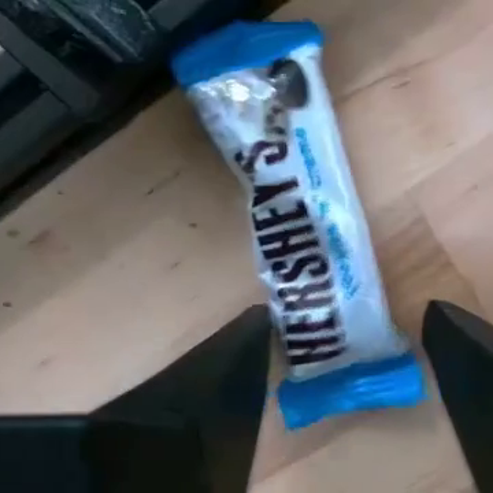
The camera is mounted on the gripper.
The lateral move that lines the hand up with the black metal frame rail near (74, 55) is 6 cm to the left.
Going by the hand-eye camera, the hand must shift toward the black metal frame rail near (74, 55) up.
